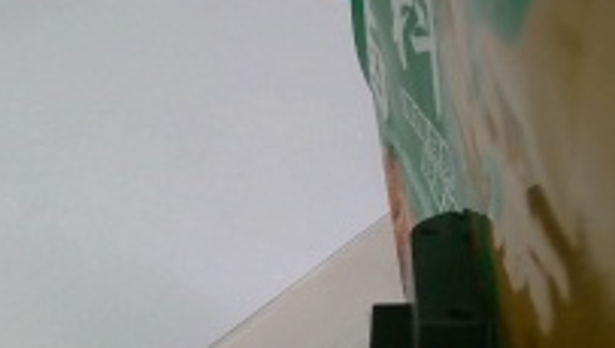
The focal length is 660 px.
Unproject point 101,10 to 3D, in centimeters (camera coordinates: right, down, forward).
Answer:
(-13.1, -10.6, 46.4)

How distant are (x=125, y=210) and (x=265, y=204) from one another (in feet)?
0.215

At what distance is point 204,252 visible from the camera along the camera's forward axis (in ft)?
0.957

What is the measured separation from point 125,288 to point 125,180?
68 millimetres

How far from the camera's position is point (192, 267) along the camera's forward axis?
0.287 m

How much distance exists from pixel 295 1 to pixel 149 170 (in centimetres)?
16.2

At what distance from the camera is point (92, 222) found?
1.045ft

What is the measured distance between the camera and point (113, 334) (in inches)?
10.59

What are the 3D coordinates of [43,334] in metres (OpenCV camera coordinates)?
(-0.103, 0.064, 0.276)

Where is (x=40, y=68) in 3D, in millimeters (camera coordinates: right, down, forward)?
(-154, -61, 423)

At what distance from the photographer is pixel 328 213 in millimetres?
296

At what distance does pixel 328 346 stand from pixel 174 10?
0.968 ft

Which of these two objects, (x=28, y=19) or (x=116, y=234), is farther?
(x=28, y=19)

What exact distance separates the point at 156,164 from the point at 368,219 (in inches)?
4.53

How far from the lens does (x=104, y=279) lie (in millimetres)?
291

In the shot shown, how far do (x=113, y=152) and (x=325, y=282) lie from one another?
0.181 meters

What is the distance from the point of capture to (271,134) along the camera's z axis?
0.343 meters

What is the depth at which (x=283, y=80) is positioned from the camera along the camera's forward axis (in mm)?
375

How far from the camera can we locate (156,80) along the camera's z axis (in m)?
0.396
